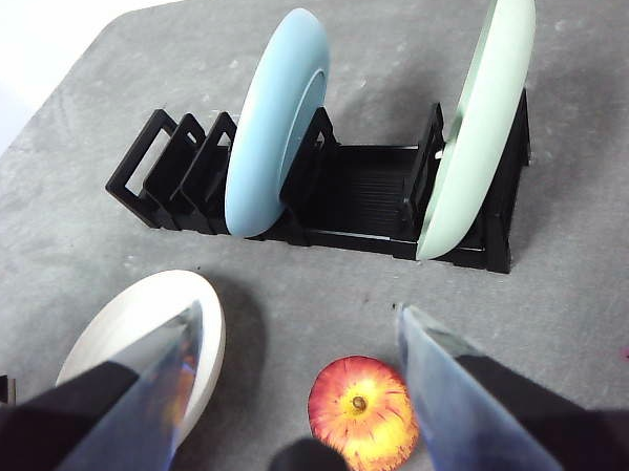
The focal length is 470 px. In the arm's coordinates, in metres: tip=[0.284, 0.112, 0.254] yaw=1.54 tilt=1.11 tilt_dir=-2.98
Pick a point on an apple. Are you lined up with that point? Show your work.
Apple: pixel (361, 414)
Spot straight below the gripper: below the picture
Gap right in the picture ≈ -0.026 m
Gap up in the picture ≈ 0.034 m
Picture right, in the arm's axes = (cos(yaw), sin(yaw)) = (cos(1.54), sin(1.54)) = (0.031, 1.000)
Picture up, in the arm's axes = (-sin(yaw), cos(yaw)) = (-1.000, 0.031)
Move = gap right × picture right + gap up × picture up = -0.026 × (0.031, 1.000) + 0.034 × (-1.000, 0.031) = (-0.035, -0.025) m
New position = tip + move = (0.284, 0.112) + (-0.035, -0.025) = (0.249, 0.087) m
Distance to move = √((-0.035)² + (-0.025)²) = 0.043 m
Lined up (within 0.02 m)? 0.043 ≥ 0.02, so no
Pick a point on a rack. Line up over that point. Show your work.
Rack: pixel (367, 191)
Spot straight below the gripper: below the picture
Gap right in the picture ≈ -0.013 m
Gap up in the picture ≈ 0.258 m
Picture right, in the arm's axes = (cos(yaw), sin(yaw)) = (cos(1.54), sin(1.54)) = (0.031, 1.000)
Picture up, in the arm's axes = (-sin(yaw), cos(yaw)) = (-1.000, 0.031)
Move = gap right × picture right + gap up × picture up = -0.013 × (0.031, 1.000) + 0.258 × (-1.000, 0.031) = (-0.258, -0.005) m
New position = tip + move = (0.284, 0.112) + (-0.258, -0.005) = (0.026, 0.107) m
Distance to move = √((-0.258)² + (-0.005)²) = 0.258 m
Lined up already (within 0.02 m)? 0.258 ≥ 0.02, so no
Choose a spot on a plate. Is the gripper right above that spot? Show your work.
Plate: pixel (141, 323)
Spot straight below the gripper: below the picture
Gap right in the picture ≈ -0.255 m
Gap up in the picture ≈ 0.166 m
Picture right, in the arm's axes = (cos(yaw), sin(yaw)) = (cos(1.54), sin(1.54)) = (0.031, 1.000)
Picture up, in the arm's axes = (-sin(yaw), cos(yaw)) = (-1.000, 0.031)
Move = gap right × picture right + gap up × picture up = -0.255 × (0.031, 1.000) + 0.166 × (-1.000, 0.031) = (-0.174, -0.250) m
New position = tip + move = (0.284, 0.112) + (-0.174, -0.250) = (0.110, -0.138) m
Distance to move = √((-0.174)² + (-0.250)²) = 0.305 m
Lined up (within 0.02 m)? 0.305 ≥ 0.02, so no
